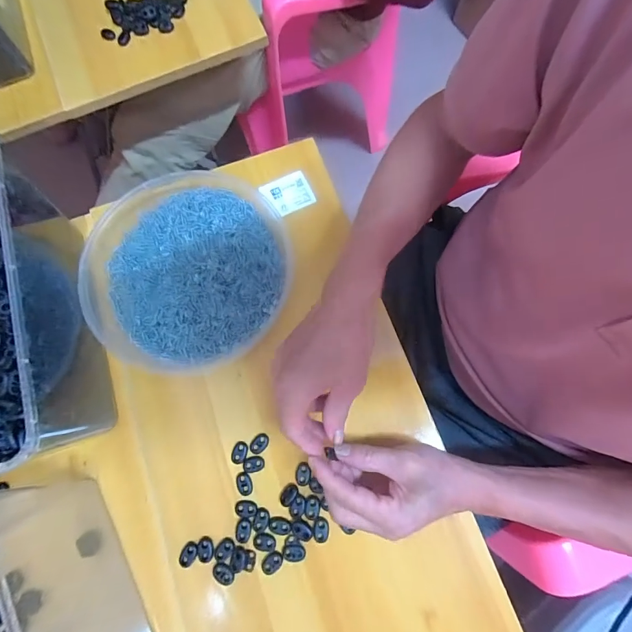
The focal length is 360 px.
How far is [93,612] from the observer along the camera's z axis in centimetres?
37.2

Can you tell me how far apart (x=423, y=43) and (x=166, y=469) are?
53.72 inches

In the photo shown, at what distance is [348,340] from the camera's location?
30.0cm

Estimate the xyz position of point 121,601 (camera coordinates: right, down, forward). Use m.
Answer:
(-0.207, 0.304, 0.387)

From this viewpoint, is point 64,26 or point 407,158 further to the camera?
point 64,26

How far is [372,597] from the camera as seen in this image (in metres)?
0.366

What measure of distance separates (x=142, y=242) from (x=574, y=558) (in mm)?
573

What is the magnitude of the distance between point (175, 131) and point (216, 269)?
1.391ft

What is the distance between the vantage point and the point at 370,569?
37.4cm

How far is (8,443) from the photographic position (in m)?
0.292

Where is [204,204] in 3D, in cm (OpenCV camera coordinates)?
(-12.9, -12.9, 42.2)

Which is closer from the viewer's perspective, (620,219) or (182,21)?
(620,219)

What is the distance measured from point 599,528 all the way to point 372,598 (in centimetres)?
21.8

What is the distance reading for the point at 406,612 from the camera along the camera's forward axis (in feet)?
1.161

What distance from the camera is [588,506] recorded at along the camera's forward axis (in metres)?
0.302

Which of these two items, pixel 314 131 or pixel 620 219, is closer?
pixel 620 219

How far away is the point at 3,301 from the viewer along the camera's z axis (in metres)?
0.304

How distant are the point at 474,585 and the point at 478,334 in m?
0.243

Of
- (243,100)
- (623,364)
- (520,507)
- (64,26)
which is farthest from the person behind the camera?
(243,100)

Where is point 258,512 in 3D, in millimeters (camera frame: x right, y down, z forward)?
(-58, 196, 362)

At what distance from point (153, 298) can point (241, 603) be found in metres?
0.325

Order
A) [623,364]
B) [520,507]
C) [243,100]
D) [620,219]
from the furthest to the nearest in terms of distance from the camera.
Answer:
[243,100] → [520,507] → [623,364] → [620,219]

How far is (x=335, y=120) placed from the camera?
1.268 m
